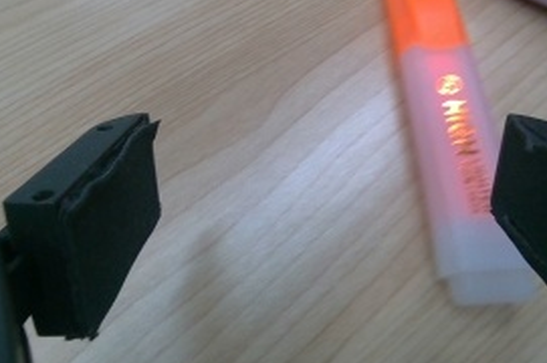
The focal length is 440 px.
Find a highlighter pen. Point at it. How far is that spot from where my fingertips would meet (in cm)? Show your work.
Where the fingertips would meet: pixel (337, 153), depth ≈ 11.2 cm
Highlighter pen: pixel (451, 132), depth ≈ 13.1 cm
Forward = object depth - fingertip depth = 13.1 - 11.2 = 1.9 cm
Right of the fingertips ≈ 3.6 cm
Down from the fingertips ≈ -0.6 cm
Straight-line distance = √(forward² + right² + down²) = √(1.9² + 3.6² + (-0.6)²) = 4.1 cm
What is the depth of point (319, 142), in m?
0.145
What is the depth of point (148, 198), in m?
0.096
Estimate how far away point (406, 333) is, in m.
0.119
